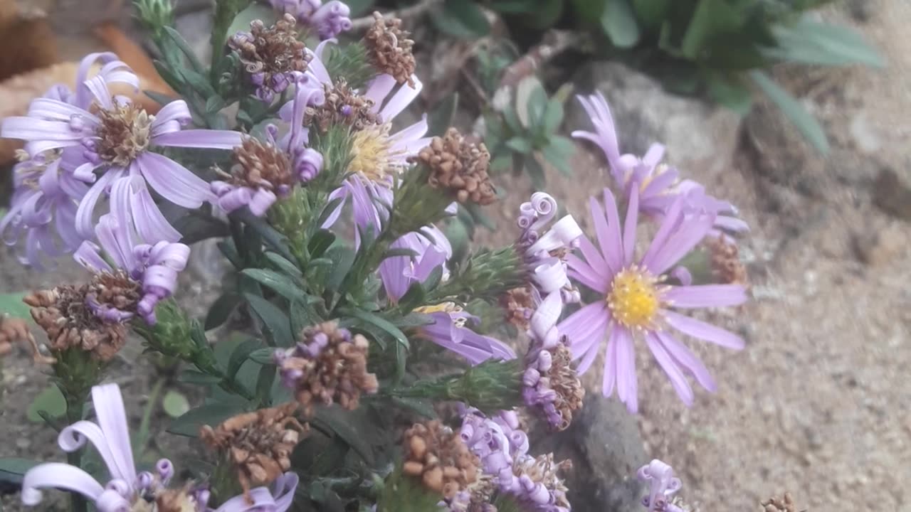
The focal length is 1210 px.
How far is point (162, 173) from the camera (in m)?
0.16
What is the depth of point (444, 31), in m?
0.27
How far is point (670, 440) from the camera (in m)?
0.22
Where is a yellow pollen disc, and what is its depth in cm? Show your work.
Location: (634, 298)
Opposite edges: (630, 267), (637, 328)
Apparent span = √((637 − 630)² + (328 − 267)²) = 61 px
Actual span ≈ 1.0 cm
Distance = focal length × actual span / apparent span = 1210 × 1.0 / 61 = 19.8 cm
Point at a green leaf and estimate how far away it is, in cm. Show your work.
Location: (823, 45)
Opposite edges: (775, 38), (882, 57)
Apparent span = √((882 − 775)² + (57 − 38)²) = 109 px
Actual span ≈ 2.6 cm
Distance = focal length × actual span / apparent span = 1210 × 2.6 / 109 = 28.9 cm
